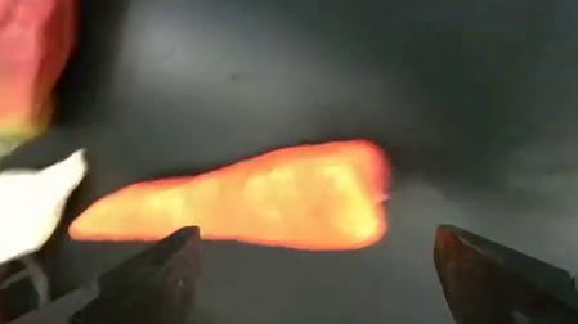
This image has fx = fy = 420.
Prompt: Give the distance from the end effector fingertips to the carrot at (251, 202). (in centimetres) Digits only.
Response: 5.3

